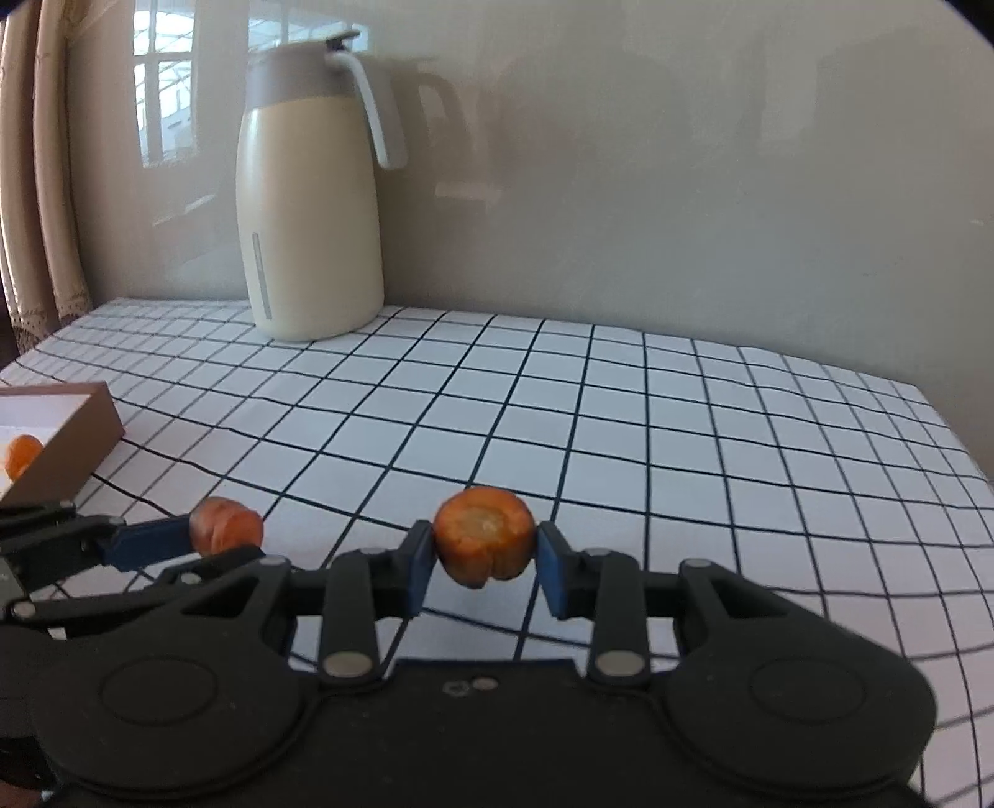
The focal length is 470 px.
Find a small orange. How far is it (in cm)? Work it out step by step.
Location: (484, 528)
Endpoints: (472, 488), (497, 579)
Size in the image = √((497 − 472)² + (579 − 488)²) = 94 px
True size ≈ 2.8 cm
Distance from the camera = focal length × true size / size in the image = 470 × 2.8 / 94 = 14.0 cm
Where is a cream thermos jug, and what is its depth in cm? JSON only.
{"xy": [305, 189], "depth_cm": 31.9}
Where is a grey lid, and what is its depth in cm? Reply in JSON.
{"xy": [291, 71], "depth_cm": 26.6}
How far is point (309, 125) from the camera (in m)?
0.29
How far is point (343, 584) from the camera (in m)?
0.08
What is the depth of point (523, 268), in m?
0.42
